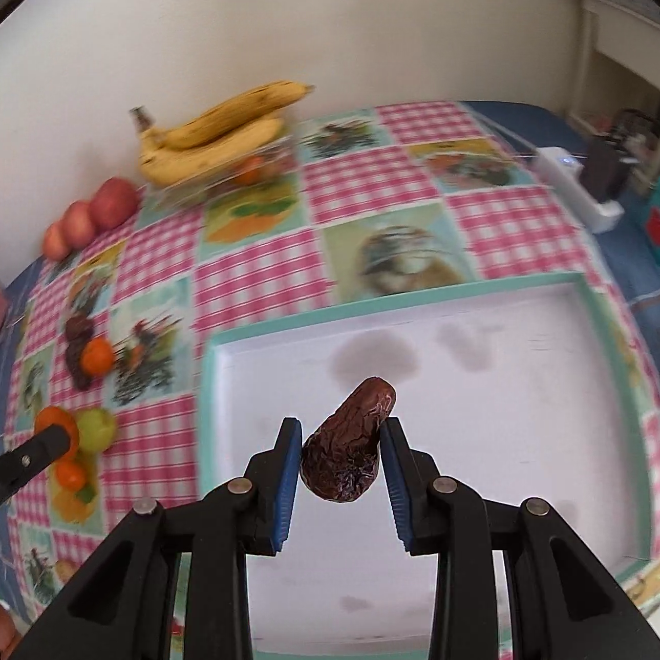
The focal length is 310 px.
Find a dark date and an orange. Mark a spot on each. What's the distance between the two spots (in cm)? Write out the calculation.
Dark date: pixel (340, 455), depth ≈ 11.8 cm
Orange: pixel (98, 353), depth ≈ 23.8 cm
Offset across the image ≈ 23.4 cm
Depth offset = 23.8 - 11.8 = 12.0 cm
Straight-line distance = √(offset across the image² + depth offset²) = √(23.4² + 12.0²) = 26.3 cm
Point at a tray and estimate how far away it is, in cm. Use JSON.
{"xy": [519, 360], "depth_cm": 19.7}
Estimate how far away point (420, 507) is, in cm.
6.9
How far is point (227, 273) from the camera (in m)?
0.270
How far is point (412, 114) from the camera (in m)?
0.343
